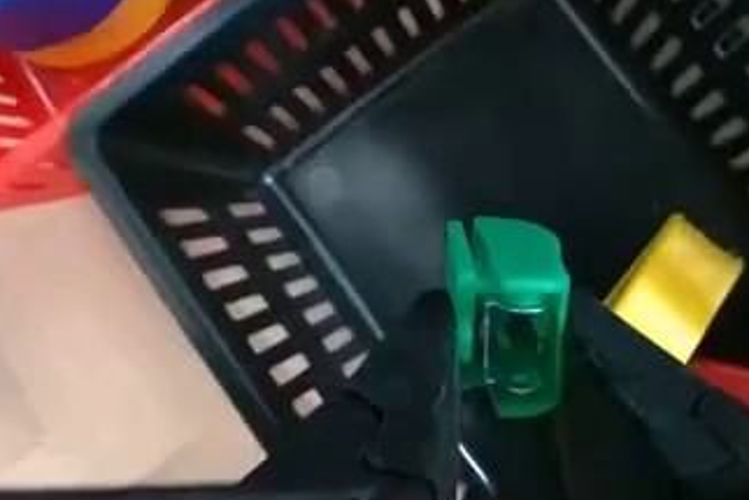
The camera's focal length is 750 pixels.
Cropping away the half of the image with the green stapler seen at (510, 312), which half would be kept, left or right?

left

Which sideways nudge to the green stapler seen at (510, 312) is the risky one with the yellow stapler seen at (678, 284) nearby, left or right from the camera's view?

right

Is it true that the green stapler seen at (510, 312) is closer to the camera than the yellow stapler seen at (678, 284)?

yes

